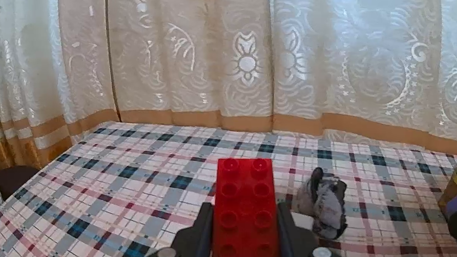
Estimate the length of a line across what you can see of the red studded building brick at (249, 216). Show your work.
True size ≈ 2.9 cm
Endpoints: (213, 216), (276, 216)
Size in pixels = 276 - 213 = 63 px
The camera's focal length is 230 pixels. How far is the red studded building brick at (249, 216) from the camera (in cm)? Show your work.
Depth = focal length · true size / size in pixels = 230 · 2.9 / 63 = 10.6 cm
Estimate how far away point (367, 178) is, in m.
0.273
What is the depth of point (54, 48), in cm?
33.5
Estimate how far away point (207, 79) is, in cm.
37.0
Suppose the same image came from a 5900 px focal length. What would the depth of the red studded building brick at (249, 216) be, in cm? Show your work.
Depth = focal length · true size / size in pixels = 5900 · 2.9 / 63 = 271.6 cm
